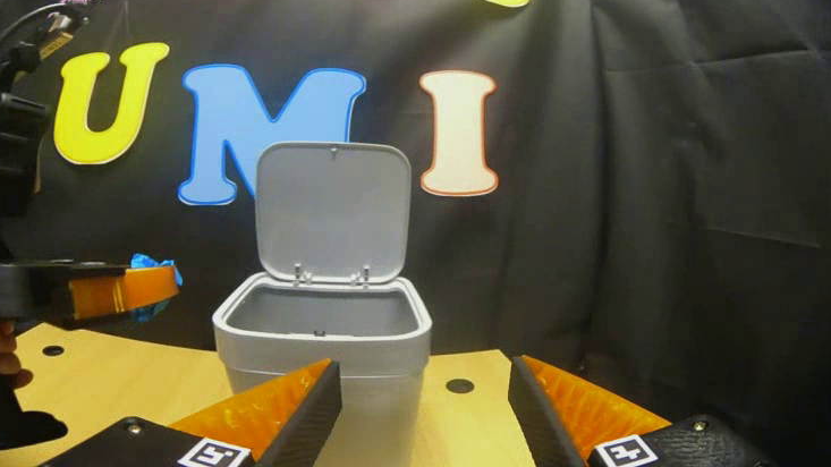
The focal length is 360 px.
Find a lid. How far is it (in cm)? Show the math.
Pixel: (331, 202)
Opposite edges: (256, 210), (407, 215)
Span in the image = sqrt((407 - 256)^2 + (215 - 210)^2) = 151 px
True span: about 19.8 cm
Distance = focal length * true span / span in the image = 360 * 19.8 / 151 = 47.2 cm
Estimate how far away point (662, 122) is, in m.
0.659
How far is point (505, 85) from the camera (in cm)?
75.2
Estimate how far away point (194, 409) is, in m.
0.398
